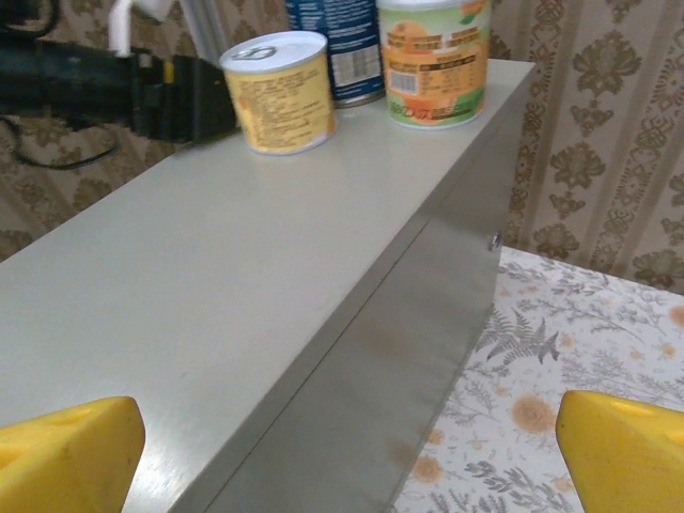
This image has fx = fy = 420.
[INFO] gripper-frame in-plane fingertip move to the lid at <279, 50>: left: 45 millimetres / up: 79 millimetres
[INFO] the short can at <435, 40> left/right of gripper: right
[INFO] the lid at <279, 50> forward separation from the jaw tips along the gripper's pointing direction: 252 millimetres
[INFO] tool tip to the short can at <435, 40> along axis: 222 millimetres
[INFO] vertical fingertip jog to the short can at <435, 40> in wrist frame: up: 85 millimetres
